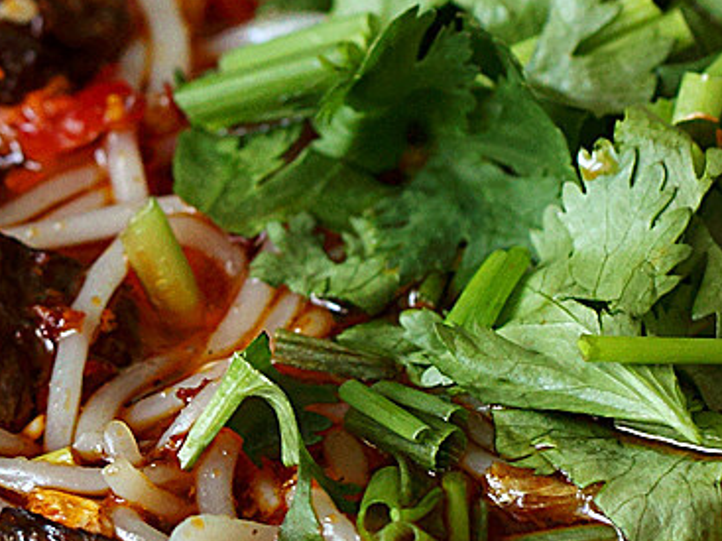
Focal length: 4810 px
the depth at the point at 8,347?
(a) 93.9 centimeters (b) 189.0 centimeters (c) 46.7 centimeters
c
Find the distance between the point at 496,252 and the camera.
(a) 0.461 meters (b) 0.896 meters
a
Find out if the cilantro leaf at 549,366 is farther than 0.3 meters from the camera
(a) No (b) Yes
b
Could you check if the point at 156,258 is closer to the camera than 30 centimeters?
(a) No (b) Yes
a
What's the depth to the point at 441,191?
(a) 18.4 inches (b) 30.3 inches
a
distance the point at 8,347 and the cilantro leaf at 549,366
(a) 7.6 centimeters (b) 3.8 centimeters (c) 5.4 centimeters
c
